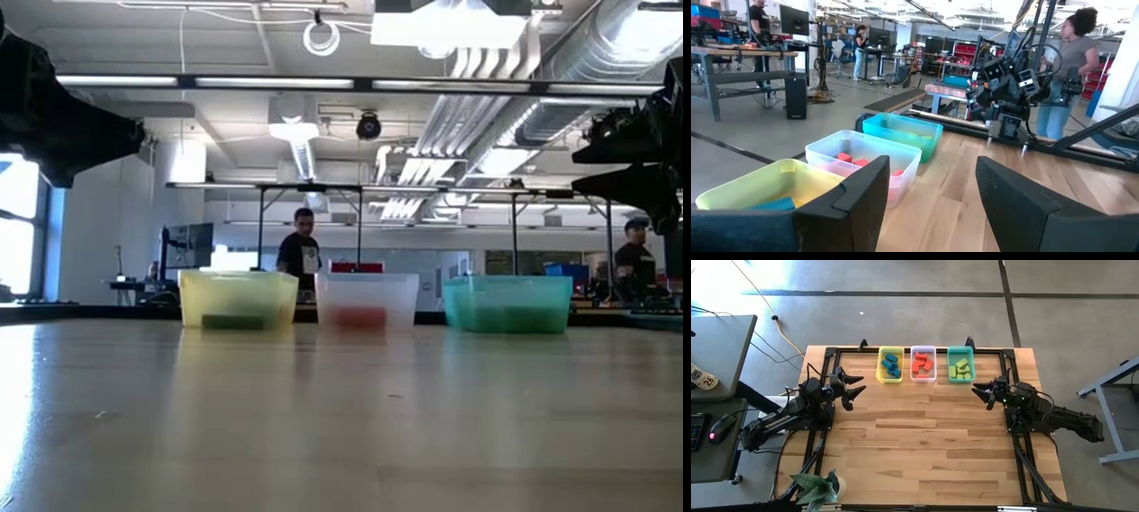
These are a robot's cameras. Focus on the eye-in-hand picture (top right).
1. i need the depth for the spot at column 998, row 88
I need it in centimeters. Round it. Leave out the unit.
61
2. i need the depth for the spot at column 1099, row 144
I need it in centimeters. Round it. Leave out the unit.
202
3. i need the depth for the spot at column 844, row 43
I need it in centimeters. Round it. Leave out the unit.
490
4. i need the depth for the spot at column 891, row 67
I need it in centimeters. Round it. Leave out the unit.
511
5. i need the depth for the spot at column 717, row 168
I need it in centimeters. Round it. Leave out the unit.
184
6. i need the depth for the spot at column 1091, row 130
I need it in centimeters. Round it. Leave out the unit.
64
